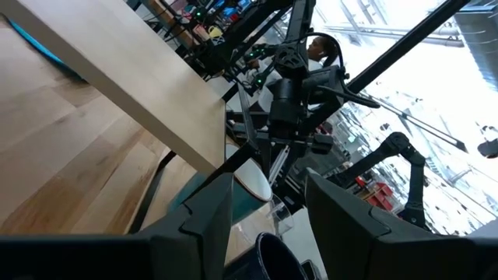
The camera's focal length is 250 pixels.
EE vertical move in image to aim at the mug at 251,193: down
the mug at 251,193 left/right from fingers (centimeters; positive means right): -1.0
sensor-to-mug at 251,193 distance (centimeters): 30.4
